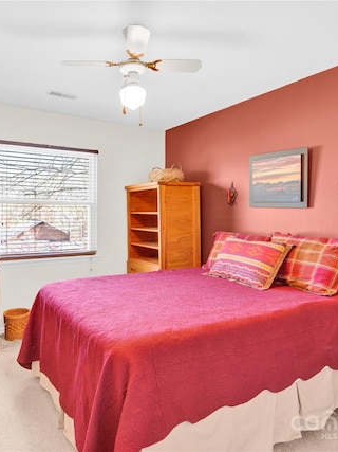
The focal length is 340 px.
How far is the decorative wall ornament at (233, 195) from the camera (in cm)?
376.4
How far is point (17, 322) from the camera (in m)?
3.545
